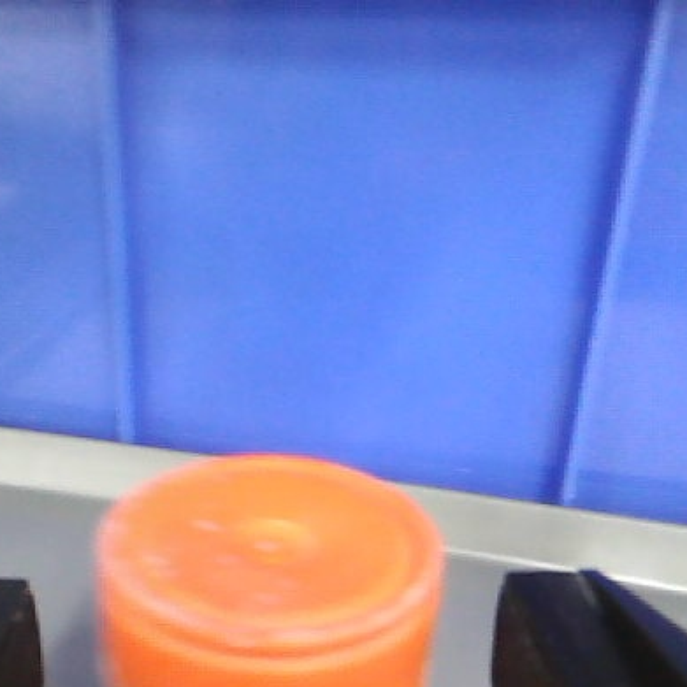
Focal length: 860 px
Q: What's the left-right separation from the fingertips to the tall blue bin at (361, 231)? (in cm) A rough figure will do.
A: 3 right
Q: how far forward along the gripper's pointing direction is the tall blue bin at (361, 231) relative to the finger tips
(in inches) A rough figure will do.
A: 6
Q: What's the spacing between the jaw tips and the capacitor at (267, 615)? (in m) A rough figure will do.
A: 0.02
